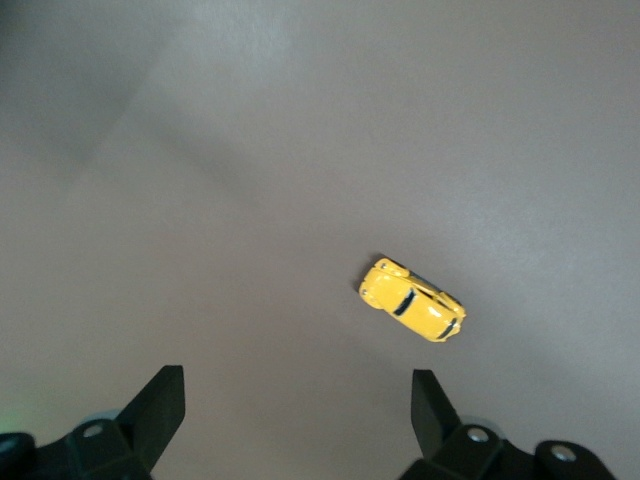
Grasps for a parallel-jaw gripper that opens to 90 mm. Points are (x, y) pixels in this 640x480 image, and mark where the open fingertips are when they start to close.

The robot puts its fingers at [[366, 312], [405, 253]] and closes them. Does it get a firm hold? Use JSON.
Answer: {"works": true}

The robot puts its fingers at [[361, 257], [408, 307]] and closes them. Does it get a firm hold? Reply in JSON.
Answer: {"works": false, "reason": "finger_hits_object"}

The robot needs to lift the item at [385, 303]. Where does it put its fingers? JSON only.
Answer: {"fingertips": [[394, 323], [428, 272]]}

